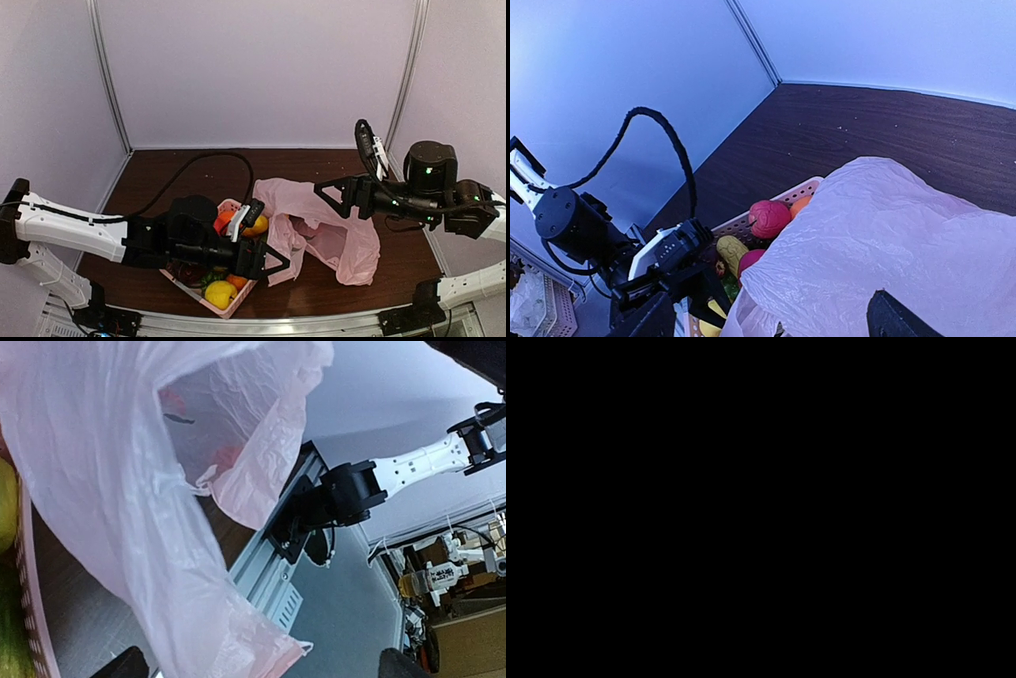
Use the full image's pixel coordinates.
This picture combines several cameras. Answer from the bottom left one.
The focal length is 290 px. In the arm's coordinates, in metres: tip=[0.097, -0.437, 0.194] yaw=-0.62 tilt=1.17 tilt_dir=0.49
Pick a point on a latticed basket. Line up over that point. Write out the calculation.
Latticed basket: at (30, 585)
Going straight down, the gripper lands at: (101, 657)
Error right in the image ≈ -0.074 m
Error up in the image ≈ 0.027 m
Image right, in the arm's axes = (cos(yaw), sin(yaw)) = (cos(-0.62), sin(-0.62)) = (0.814, -0.581)
Image up, in the arm's axes = (-sin(yaw), cos(yaw)) = (0.581, 0.814)
Move = error right * image right + error up * image up = -0.074 * (0.814, -0.581) + 0.027 * (0.581, 0.814) = (-0.045, 0.065) m
New position = tip + move = (0.097, -0.437) + (-0.045, 0.065) = (0.052, -0.372) m
Distance to move = sqrt((-0.045)^2 + 0.065^2) = 0.079 m
Lined up before moving (within 0.02 m)? 0.079 >= 0.02, so no
